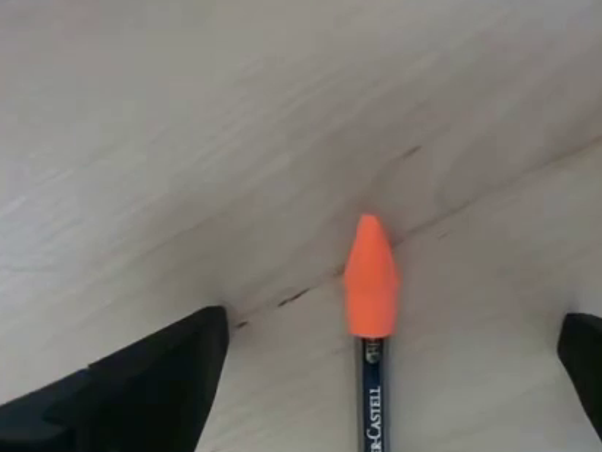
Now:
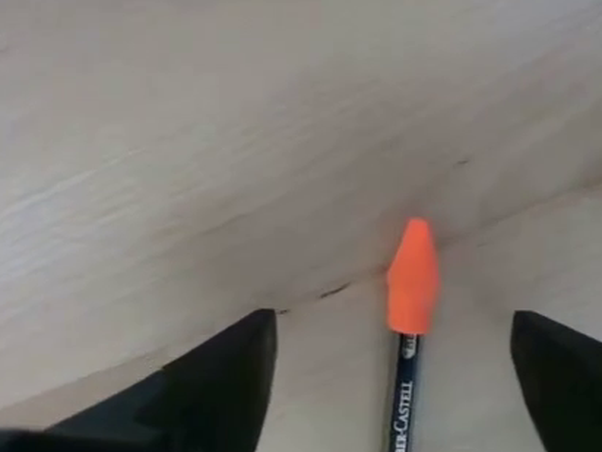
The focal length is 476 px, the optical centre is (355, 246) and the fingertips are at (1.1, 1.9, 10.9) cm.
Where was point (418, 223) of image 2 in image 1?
[369, 220]
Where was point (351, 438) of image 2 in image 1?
[328, 449]
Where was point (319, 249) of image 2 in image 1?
[272, 255]
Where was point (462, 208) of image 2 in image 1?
[418, 199]
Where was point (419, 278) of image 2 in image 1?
[376, 279]
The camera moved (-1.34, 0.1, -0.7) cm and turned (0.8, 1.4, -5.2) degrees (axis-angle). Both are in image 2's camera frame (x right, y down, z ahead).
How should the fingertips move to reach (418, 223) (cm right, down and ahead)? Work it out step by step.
Same point in image 1: (369, 220)
Lens distortion: small
Without the rotation = (369, 220) rotated by (-0.8, -1.4, 5.2) degrees = (359, 228)
Disparity in x = 359 - 418 = -59 px
Pixels from centre = 359 - 355 = 4 px
Depth = (focal length * move right - pixels from centre * move ahead) / disparity = (476 * (-1.34) - 4 * (-0.7)) / (-59) = (-637.84 - (-2.8)) / (-59) = -635.04 / (-59) = 10.8 cm
Right of the camera = (x - centre x) * depth / focal length = (418 - 355) * 10.8 / 476 = 1.4 cm
Down from the camera = (y - centre y) * depth / focal length = (223 - 246) * 10.8 / 476 = -0.5 cm
Offset = (right, down, depth) - fingertips = (1.4, -0.5, 10.8) - (1.1, 1.9, 10.9) = (0.3, -2.4, -0.1) cm
Between the fingers? no
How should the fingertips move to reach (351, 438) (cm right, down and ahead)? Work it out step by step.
Same point in image 1: (328, 449)
Lens distortion: small
Without the rotation = (328, 449) rotated by (-0.8, -1.4, 5.2) degrees = (297, 453)
Disparity in x = 297 - 351 = -54 px
Pixels from centre = 297 - 355 = -58 px
Depth = (focal length * move right - pixels from centre * move ahead) / disparity = (476 * (-1.34) - (-58) * (-0.7)) / (-54) = (-637.84 - 40.6) / (-54) = -678.44 / (-54) = 12.6 cm
Right of the camera = (x - centre x) * depth / focal length = (351 - 355) * 12.6 / 476 = -0.1 cm
Down from the camera = (y - centre y) * depth / focal length = (438 - 246) * 12.6 / 476 = 5.1 cm
Offset = (right, down, depth) - fingertips = (-0.1, 5.1, 12.6) - (1.1, 1.9, 10.9) = (-1.2, 3.2, 1.7) cm
Between the fingers? no
